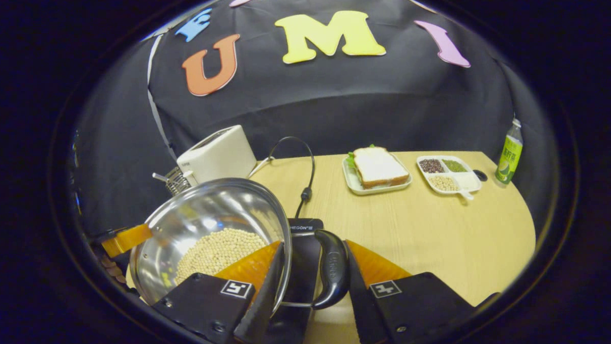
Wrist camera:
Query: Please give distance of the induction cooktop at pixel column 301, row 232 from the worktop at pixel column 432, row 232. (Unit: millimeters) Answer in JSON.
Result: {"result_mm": 216}
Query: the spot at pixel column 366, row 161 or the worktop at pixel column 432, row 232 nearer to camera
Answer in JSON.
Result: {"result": "worktop at pixel column 432, row 232"}
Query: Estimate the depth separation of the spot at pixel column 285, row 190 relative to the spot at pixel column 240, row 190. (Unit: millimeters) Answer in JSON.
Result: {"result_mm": 176}
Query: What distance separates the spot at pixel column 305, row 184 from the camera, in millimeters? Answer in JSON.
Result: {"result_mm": 384}
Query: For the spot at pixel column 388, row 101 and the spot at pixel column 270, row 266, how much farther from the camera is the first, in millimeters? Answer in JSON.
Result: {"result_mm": 368}
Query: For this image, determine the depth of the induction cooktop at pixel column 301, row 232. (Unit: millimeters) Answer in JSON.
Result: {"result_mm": 198}
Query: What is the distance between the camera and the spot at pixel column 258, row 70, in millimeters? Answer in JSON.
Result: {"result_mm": 468}
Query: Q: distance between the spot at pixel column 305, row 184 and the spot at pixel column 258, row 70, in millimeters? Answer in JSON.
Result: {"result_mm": 490}
